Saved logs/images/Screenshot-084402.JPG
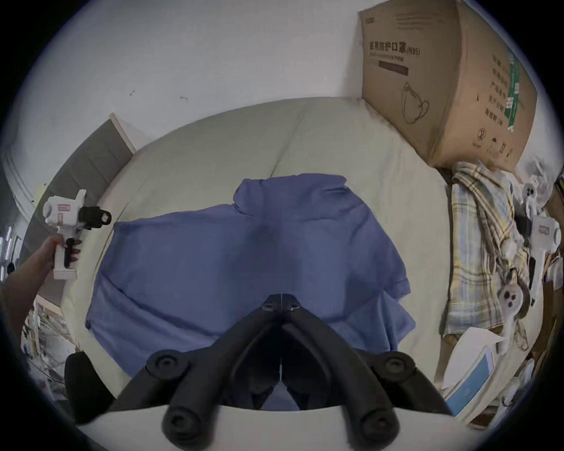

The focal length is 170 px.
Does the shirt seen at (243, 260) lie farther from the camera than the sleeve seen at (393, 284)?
Yes.
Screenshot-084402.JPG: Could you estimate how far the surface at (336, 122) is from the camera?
435 mm.
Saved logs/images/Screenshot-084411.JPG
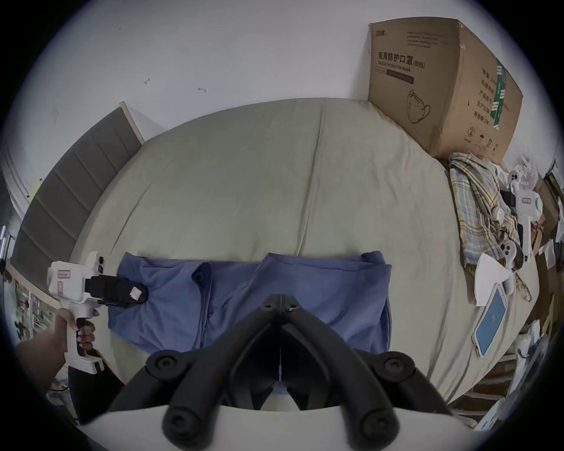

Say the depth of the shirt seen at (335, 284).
192 mm.
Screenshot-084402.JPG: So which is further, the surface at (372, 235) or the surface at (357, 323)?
The surface at (372, 235).
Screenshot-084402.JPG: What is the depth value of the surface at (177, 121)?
736 mm.
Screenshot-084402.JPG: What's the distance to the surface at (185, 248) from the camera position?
250 mm.
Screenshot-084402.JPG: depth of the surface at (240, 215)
267 mm.
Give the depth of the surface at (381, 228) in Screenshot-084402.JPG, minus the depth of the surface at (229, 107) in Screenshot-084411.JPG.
-547 mm.
